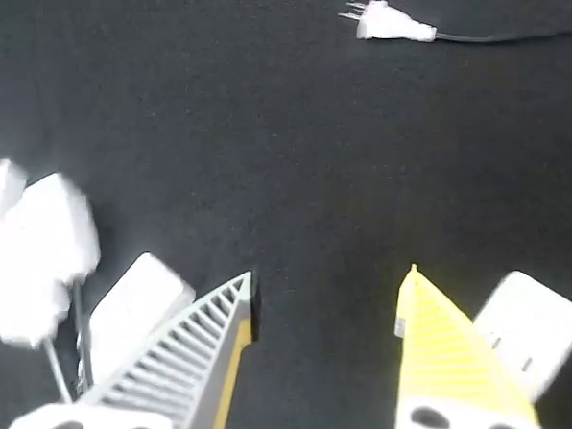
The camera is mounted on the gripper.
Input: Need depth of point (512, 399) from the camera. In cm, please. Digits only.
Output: 8.1
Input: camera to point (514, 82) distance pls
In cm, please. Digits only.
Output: 23.4
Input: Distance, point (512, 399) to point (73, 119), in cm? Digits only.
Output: 28.0
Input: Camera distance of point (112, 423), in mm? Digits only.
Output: 71
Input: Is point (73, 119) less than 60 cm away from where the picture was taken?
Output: Yes.
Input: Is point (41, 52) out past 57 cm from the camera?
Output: No.
